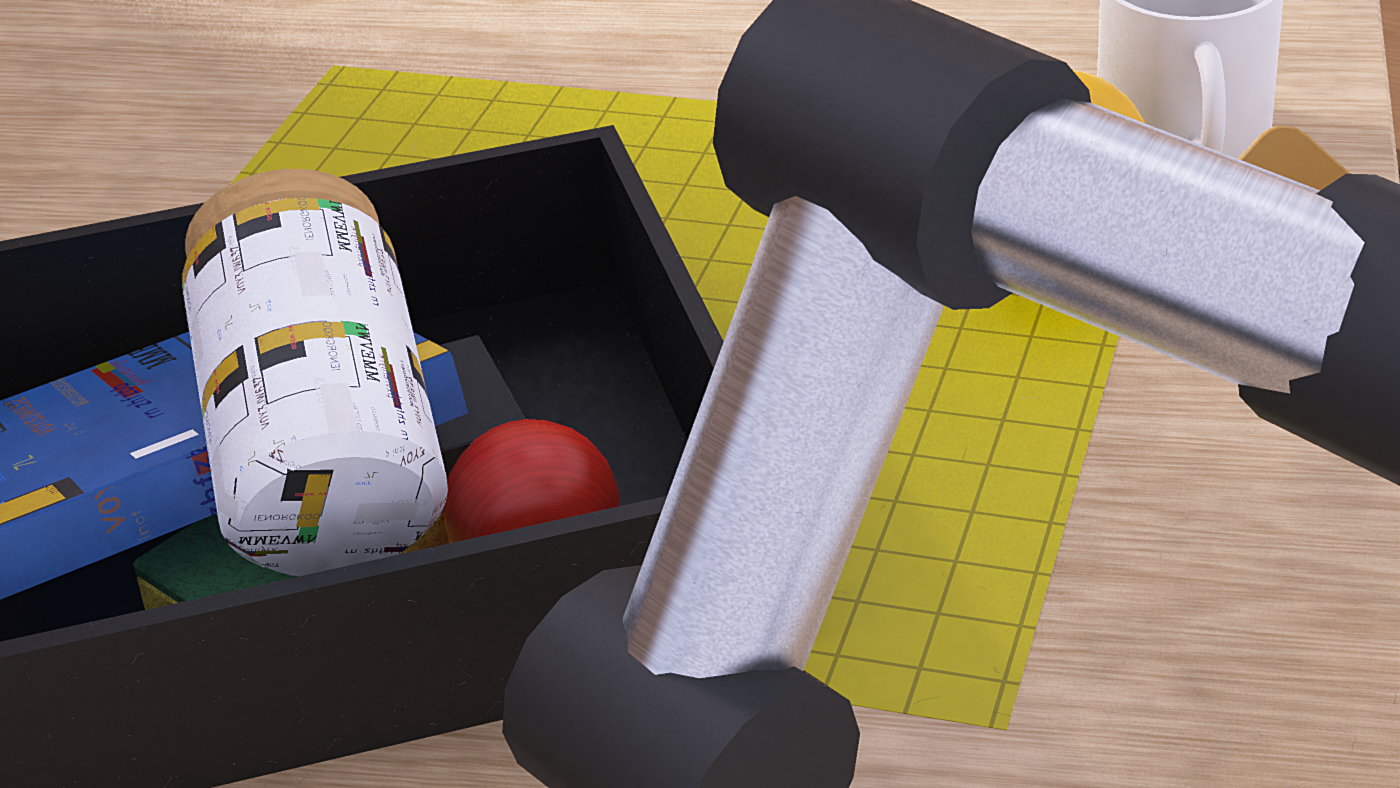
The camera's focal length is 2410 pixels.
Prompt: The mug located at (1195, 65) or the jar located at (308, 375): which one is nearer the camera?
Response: the jar

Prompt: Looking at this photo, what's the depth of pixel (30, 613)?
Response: around 89.0 centimetres

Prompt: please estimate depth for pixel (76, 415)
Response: around 88.9 centimetres

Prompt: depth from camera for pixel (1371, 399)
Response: around 57.6 centimetres

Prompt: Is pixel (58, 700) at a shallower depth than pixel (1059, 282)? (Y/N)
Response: N

